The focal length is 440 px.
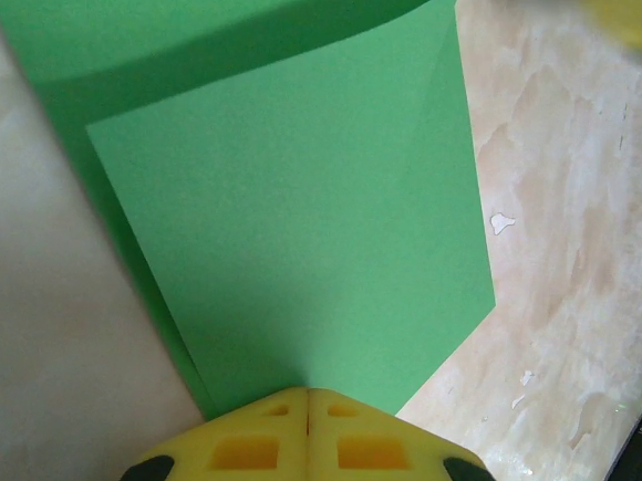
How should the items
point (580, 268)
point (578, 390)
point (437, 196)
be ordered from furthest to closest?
point (578, 390)
point (580, 268)
point (437, 196)

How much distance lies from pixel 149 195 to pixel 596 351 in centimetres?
24.6

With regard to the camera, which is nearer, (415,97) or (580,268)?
(415,97)

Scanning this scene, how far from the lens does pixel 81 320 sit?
63mm

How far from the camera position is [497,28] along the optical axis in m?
0.13

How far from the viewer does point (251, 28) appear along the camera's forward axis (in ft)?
0.25

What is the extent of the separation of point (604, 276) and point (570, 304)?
0.141 feet

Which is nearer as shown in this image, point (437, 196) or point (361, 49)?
point (361, 49)

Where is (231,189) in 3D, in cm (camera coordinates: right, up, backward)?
(-1.5, 0.9, -7.5)

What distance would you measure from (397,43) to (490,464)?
0.502 ft

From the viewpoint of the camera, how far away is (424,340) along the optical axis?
121 mm

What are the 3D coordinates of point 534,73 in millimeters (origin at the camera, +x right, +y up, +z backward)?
(69, 54, -144)

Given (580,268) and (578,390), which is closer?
(580,268)

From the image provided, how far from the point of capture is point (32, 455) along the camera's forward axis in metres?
0.06

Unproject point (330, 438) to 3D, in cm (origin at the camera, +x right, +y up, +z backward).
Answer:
(0.2, -3.2, -6.9)

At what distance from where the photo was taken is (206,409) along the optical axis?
0.08 m

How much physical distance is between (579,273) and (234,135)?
183mm

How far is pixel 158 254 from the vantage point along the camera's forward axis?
0.07 meters

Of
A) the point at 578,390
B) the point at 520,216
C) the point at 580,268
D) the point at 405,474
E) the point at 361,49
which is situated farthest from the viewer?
the point at 578,390

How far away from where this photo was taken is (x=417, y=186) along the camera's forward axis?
10.9cm

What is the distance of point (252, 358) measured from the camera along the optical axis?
83 millimetres
